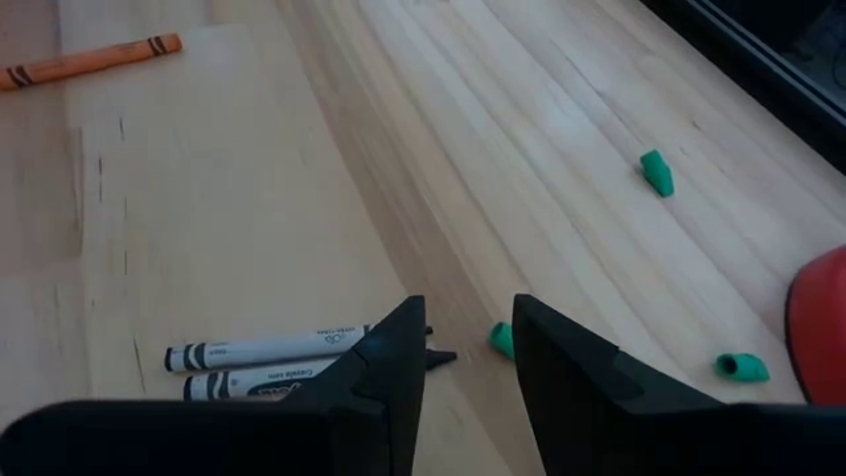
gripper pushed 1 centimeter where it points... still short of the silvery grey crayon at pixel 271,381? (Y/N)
Y
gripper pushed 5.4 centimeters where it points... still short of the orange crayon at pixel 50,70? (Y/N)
Y
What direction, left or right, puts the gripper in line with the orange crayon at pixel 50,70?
Pretty sure it's left.
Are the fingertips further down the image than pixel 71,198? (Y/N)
Y.
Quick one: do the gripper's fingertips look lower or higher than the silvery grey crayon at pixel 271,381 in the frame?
In the frame, the gripper's fingertips appear higher than the silvery grey crayon at pixel 271,381.
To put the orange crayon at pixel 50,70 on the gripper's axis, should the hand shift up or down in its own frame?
Move up.
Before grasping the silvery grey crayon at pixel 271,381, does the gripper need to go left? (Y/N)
Y
